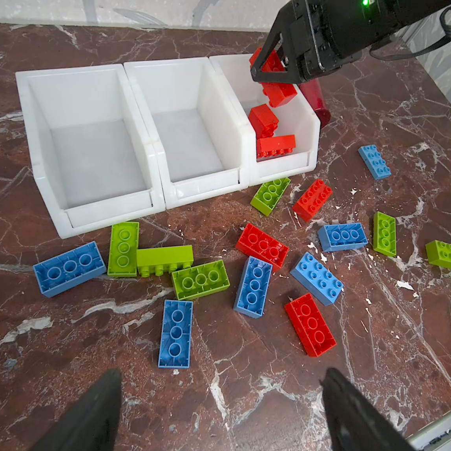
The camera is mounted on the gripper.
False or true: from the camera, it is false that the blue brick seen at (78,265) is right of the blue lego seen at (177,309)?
true
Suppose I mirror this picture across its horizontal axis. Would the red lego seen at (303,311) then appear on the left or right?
right
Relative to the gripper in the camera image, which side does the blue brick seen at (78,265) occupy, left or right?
left
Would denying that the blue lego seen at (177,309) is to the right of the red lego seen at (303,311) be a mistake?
no
